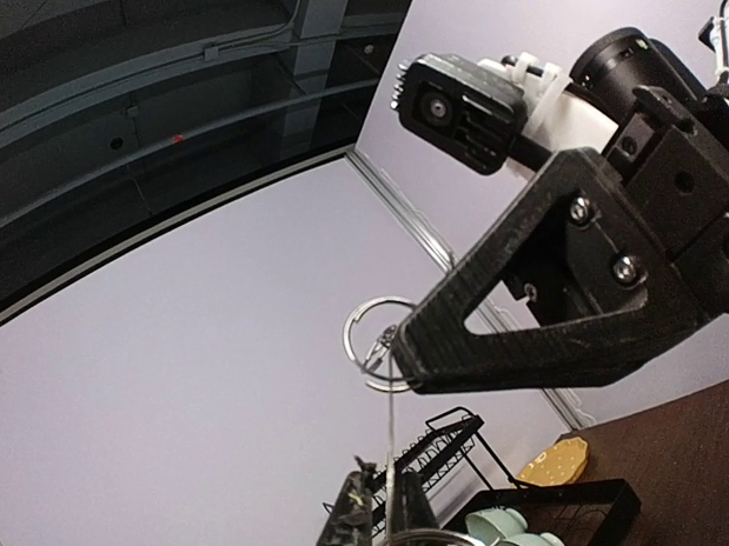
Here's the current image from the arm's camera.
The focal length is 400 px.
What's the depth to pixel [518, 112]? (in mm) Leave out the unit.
124
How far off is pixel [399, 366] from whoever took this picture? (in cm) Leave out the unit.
9
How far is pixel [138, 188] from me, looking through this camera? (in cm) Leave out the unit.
284
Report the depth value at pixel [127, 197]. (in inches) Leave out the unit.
111
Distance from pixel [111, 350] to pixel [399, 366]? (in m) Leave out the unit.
0.80
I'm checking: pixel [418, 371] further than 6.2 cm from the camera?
Yes.
